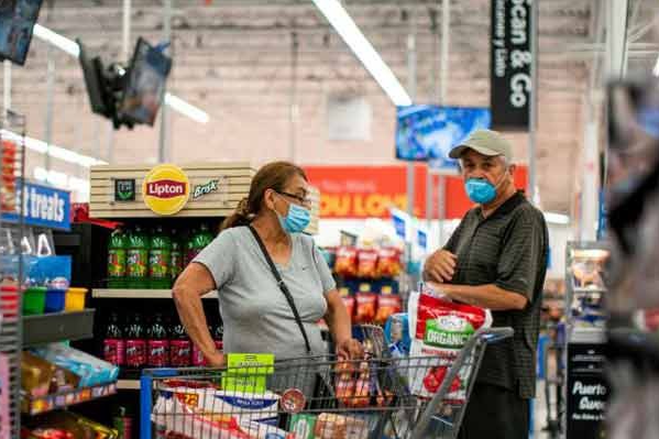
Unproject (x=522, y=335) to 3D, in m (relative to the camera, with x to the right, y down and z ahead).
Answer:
(0.73, 0.44, 4.07)

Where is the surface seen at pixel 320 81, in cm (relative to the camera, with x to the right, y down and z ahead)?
(-24, -364, 2816)

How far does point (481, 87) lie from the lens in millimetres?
28629

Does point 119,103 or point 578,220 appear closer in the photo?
point 119,103

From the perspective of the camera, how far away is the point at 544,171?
38983 millimetres

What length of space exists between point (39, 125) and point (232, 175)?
1056 inches

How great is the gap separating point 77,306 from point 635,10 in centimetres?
1567

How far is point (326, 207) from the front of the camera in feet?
81.3

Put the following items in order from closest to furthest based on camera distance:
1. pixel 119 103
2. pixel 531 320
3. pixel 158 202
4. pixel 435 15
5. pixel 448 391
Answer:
1. pixel 448 391
2. pixel 531 320
3. pixel 158 202
4. pixel 119 103
5. pixel 435 15

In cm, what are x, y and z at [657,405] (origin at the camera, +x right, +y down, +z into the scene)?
(38, 22, 125)

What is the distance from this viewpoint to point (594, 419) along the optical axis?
763 cm

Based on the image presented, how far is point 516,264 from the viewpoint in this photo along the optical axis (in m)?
4.01

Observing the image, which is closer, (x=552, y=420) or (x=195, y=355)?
(x=195, y=355)

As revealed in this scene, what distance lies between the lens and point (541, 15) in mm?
21822

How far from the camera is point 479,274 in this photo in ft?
13.5

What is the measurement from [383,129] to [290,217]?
2837cm

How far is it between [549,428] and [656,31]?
977cm

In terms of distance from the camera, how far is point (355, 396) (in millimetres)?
3491

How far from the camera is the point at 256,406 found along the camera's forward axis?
3.52 meters

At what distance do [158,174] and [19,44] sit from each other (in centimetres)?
306

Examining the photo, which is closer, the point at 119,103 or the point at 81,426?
the point at 81,426

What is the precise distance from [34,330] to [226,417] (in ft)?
2.28

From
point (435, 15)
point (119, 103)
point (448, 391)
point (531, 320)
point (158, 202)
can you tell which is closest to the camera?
point (448, 391)
